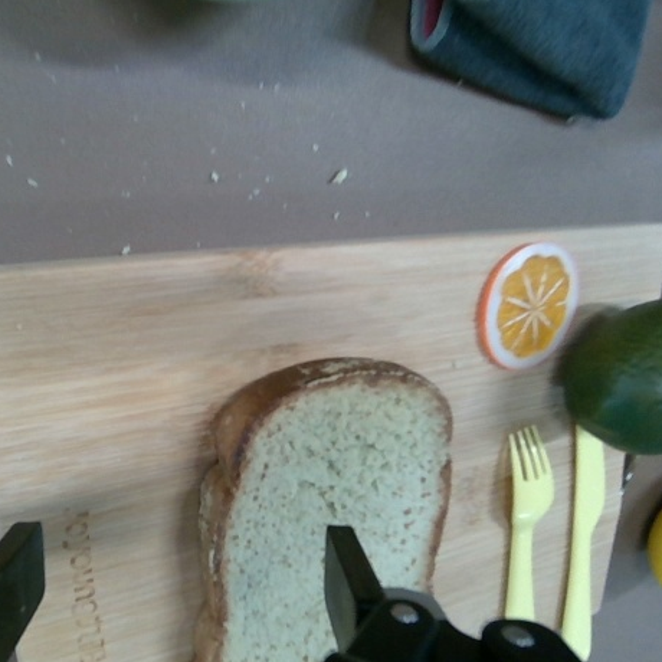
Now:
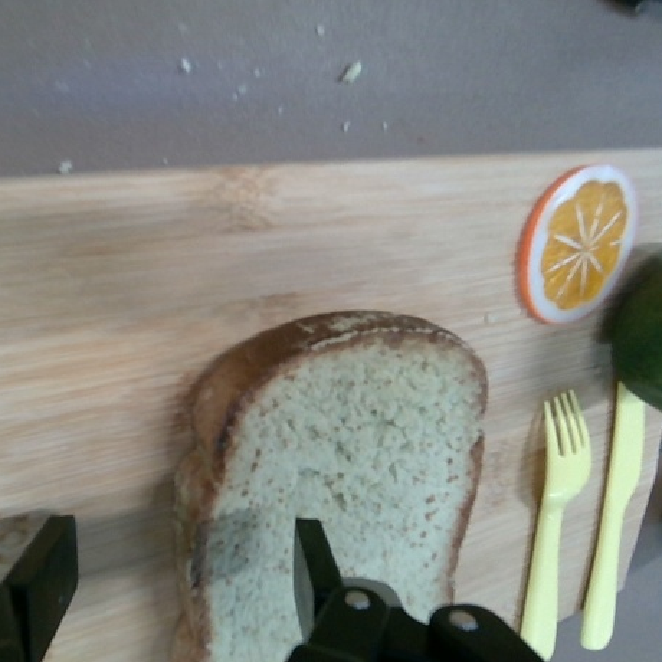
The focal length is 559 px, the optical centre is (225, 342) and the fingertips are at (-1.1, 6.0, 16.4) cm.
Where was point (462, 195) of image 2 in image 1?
[428, 267]
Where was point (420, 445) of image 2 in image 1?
[397, 465]
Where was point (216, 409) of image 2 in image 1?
[234, 431]
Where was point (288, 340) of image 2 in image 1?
[289, 379]
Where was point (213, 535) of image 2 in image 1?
[230, 530]
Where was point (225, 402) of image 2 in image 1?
[241, 426]
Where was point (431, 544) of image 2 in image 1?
[410, 551]
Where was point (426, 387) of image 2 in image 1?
[400, 418]
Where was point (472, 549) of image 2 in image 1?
[452, 562]
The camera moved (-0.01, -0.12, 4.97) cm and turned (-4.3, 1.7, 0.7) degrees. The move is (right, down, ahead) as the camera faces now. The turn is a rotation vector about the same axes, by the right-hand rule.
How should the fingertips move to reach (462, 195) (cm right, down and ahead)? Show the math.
In image 1: (428, 267)
Lens distortion: small
Corrected for the turn = (428, 267) rotated by (4.3, -1.7, -0.7) degrees = (411, 222)
Disparity in x = 411 - 462 = -51 px
Pixels from centre = 411 - 225 = 186 px
Depth = (focal length * move right - pixels from centre * move ahead) / disparity = (559 * (-0.01) - 186 * 4.97) / (-51) = (-5.59 - 924.42) / (-51) = -930.01 / (-51) = 18.2 cm
Right of the camera = (x - centre x) * depth / focal length = (462 - 225) * 18.2 / 559 = 7.7 cm
Down from the camera = (y - centre y) * depth / focal length = (195 - 342) * 18.2 / 559 = -4.8 cm
From the fingertips = (right, down, depth) - fingertips = (7.7, -4.8, 18.2) - (-1.1, 6.0, 16.4) = (8.8, -10.8, 1.8) cm
Is that point where the fingertips would close? no
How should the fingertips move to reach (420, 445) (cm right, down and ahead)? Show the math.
In image 1: (397, 465)
Lens distortion: small
Corrected for the turn = (397, 465) rotated by (4.3, -1.7, -0.7) degrees = (378, 419)
Disparity in x = 378 - 420 = -42 px
Pixels from centre = 378 - 225 = 153 px
Depth = (focal length * move right - pixels from centre * move ahead) / disparity = (559 * (-0.01) - 153 * 4.97) / (-42) = (-5.59 - 760.41) / (-42) = -766 / (-42) = 18.2 cm
Right of the camera = (x - centre x) * depth / focal length = (420 - 225) * 18.2 / 559 = 6.3 cm
Down from the camera = (y - centre y) * depth / focal length = (445 - 342) * 18.2 / 559 = 3.4 cm
From the fingertips = (right, down, depth) - fingertips = (6.3, 3.4, 18.2) - (-1.1, 6.0, 16.4) = (7.4, -2.6, 1.8) cm
Is that point where the fingertips would close? no
